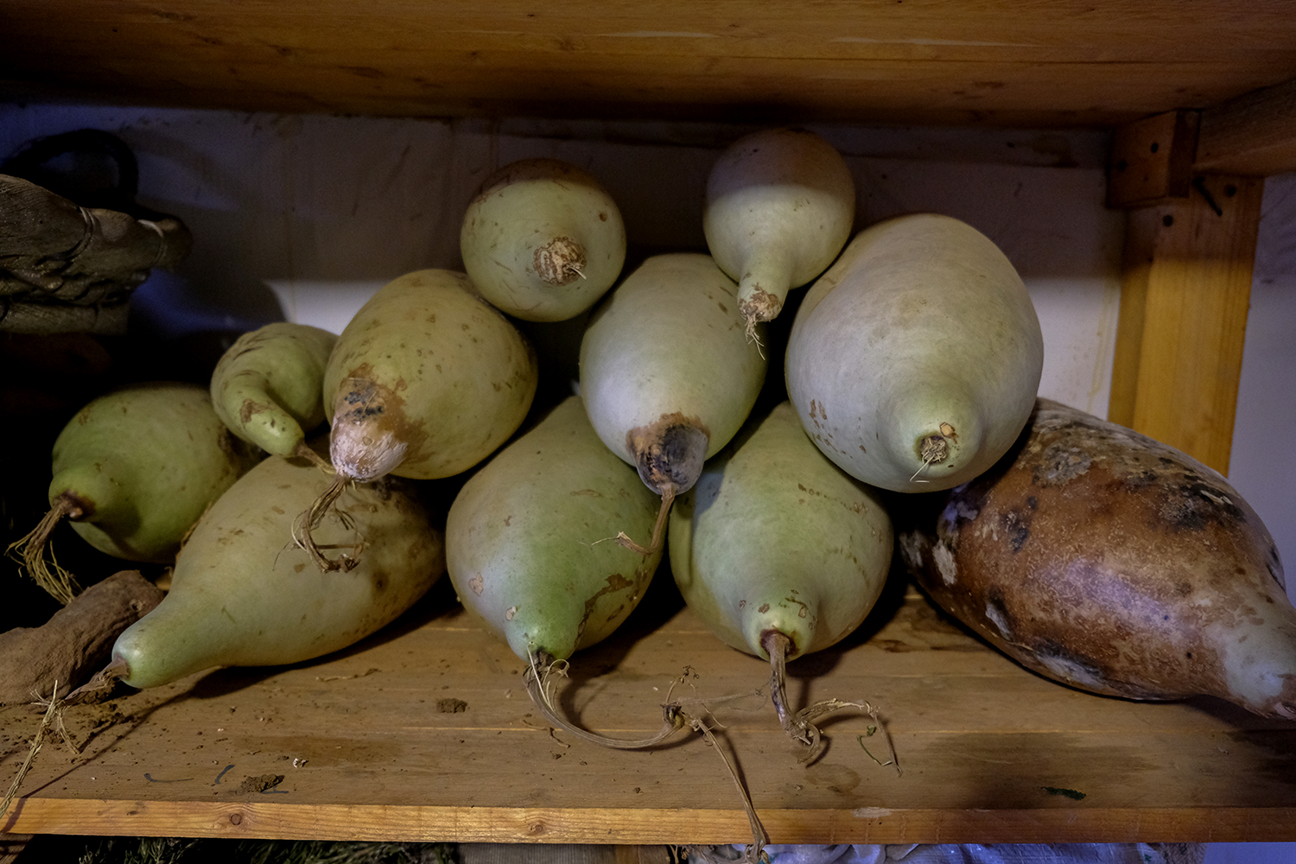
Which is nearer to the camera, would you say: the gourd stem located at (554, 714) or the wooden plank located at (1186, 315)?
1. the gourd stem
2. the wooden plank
1
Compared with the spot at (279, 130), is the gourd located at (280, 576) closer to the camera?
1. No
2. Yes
2
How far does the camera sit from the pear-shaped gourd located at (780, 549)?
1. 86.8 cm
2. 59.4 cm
2
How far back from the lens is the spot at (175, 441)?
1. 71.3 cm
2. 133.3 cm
1
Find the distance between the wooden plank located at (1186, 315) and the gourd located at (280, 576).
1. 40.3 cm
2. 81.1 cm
2
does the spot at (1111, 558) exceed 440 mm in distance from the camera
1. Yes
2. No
1
